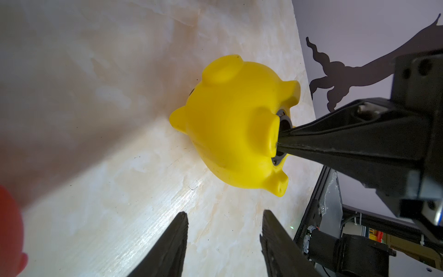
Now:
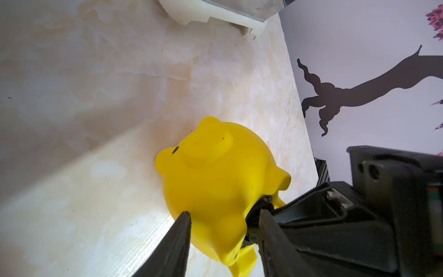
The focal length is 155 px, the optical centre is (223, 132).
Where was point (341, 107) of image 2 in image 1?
[350, 88]
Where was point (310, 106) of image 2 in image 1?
[318, 88]
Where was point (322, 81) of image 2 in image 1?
[331, 60]
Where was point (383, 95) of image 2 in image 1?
hidden
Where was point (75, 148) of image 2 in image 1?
[80, 65]
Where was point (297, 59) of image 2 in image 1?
[306, 37]
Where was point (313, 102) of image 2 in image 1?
[321, 83]
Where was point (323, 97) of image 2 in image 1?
[332, 77]
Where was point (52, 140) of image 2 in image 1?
[57, 51]
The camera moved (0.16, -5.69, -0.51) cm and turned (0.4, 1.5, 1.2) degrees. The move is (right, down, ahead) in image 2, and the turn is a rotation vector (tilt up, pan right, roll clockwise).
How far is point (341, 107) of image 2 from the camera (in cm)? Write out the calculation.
Match in image 1: (350, 88)
Lens distortion: small
Without the rotation = (350, 88) rotated by (-0.4, -1.5, -1.2) degrees = (342, 88)
Shift in y = 88 − 107 = -19 px
Pixels from centre = 88 − 132 = -44 px
Depth = (focal length × move down − pixels from centre × move ahead) / shift = (155 × (-5.69) − (-44) × (-0.51)) / (-19) = (-881.95 − 22.44) / (-19) = -904.39 / (-19) = 47.6 cm
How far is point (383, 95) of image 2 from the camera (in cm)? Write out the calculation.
Match in image 1: hidden, so can't triangulate
Depth by eye ≈ 39.9 cm
